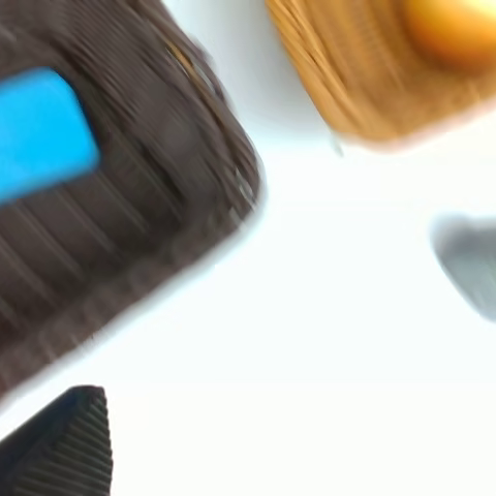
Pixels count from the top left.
Prompt: distance gripper fingertips→the tan basket located at 353,82?
Response: The fingertips are 246 millimeters from the tan basket located at 353,82.

Prompt: How far do the arm's fingertips sit from the eraser located at 13,141?
Response: I'd put it at 232 millimeters.

